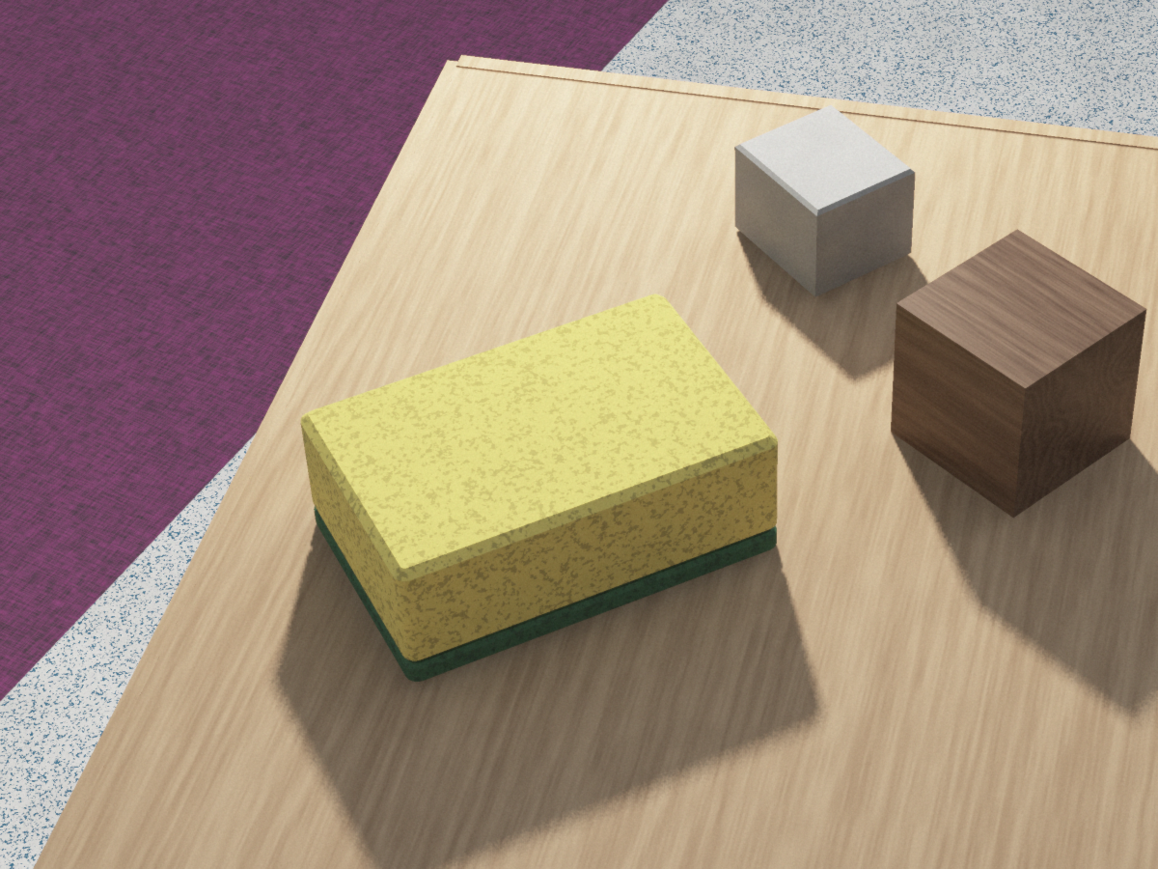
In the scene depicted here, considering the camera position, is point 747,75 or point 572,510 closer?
point 572,510

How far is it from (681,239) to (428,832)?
0.210 meters

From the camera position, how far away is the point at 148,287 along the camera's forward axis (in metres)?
2.661

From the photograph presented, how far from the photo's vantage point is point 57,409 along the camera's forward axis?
2.533m

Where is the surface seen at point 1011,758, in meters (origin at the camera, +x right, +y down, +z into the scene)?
(0.095, 0.071, 0.590)

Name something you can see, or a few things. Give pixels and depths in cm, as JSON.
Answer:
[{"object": "sponge", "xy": [540, 484], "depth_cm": 60.9}]

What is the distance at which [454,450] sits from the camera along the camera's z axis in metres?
0.618

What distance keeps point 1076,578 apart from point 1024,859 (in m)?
0.085

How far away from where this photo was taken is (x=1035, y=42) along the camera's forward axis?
1.672 meters

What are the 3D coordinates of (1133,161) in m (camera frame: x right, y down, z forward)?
(0.153, -0.075, 0.745)

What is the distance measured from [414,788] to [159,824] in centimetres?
5.6

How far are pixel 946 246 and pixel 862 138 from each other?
38 mm

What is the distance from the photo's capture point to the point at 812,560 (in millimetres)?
637

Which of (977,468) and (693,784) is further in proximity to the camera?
(977,468)

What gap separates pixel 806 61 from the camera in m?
1.668

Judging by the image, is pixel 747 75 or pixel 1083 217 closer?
pixel 1083 217

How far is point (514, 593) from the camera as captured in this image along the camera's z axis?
23.95 inches

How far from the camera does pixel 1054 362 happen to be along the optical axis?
62.3cm
